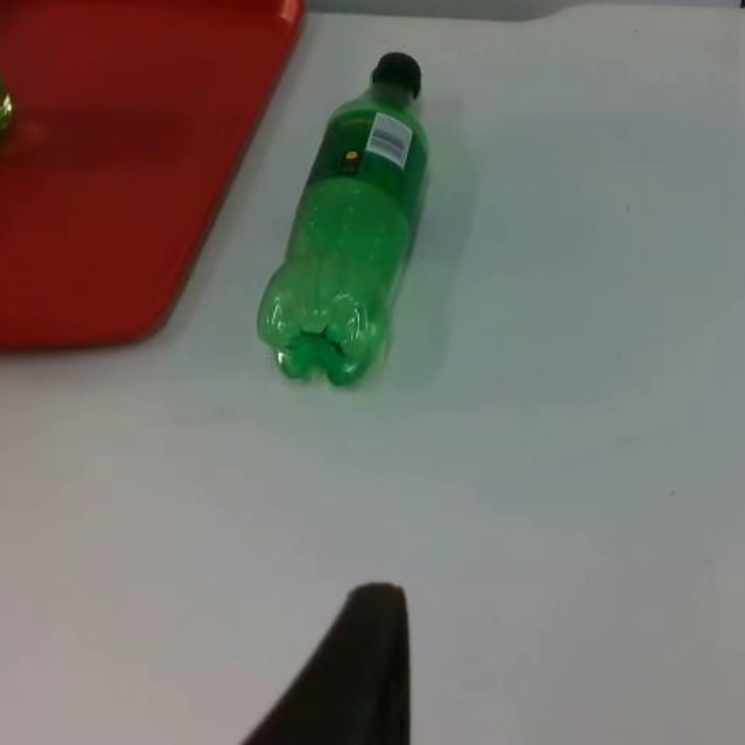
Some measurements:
Input: Estimate the distance from the camera to the black cap near (396,70).
[A] 622 millimetres [B] 99 millimetres [C] 183 millimetres [D] 338 millimetres
Output: A
Input: Is the bottle near (323,309) small enough across to fit a 100 millimetres opening?
[A] Yes [B] No
Output: A
Input: What is the Euclidean distance between the bottle near (323,309) and the red tray near (140,61)?
[A] 90 millimetres [B] 326 millimetres [C] 171 millimetres [D] 47 millimetres
Output: B
